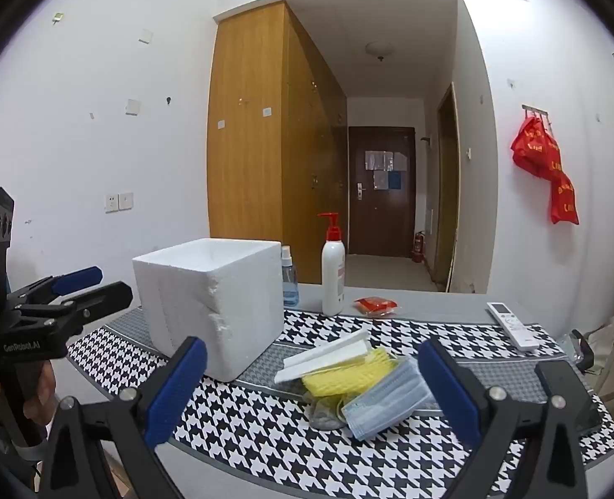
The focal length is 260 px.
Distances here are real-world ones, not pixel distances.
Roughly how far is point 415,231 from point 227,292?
3842 millimetres

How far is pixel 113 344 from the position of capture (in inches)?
14.00

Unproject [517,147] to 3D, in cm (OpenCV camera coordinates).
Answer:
(106.3, -54.5, 89.5)

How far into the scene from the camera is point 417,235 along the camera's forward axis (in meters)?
3.568

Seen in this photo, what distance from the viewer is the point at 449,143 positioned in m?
2.277

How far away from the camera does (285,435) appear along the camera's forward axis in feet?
0.709

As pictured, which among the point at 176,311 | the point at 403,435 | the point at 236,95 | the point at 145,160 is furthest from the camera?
the point at 236,95

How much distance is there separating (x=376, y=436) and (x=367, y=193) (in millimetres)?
3847

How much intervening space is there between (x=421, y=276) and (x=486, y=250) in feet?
5.898

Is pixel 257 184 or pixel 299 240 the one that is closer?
pixel 257 184

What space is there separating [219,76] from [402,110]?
9.657 feet

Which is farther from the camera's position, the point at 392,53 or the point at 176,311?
the point at 392,53

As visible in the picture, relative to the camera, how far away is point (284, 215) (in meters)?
1.616

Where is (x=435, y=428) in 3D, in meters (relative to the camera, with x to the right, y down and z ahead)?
(0.140, 0.193, 0.202)

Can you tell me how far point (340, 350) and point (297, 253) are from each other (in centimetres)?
158.5

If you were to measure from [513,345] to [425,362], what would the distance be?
40.0 centimetres

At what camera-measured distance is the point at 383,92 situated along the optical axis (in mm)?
3217

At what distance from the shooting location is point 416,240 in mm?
3567

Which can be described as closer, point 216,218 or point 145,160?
point 145,160

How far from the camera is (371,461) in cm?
17.6

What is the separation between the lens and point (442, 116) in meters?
2.233

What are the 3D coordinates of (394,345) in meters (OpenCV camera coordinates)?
(0.141, 0.154, 0.377)

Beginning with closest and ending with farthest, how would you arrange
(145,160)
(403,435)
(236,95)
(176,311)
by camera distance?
1. (403,435)
2. (176,311)
3. (145,160)
4. (236,95)
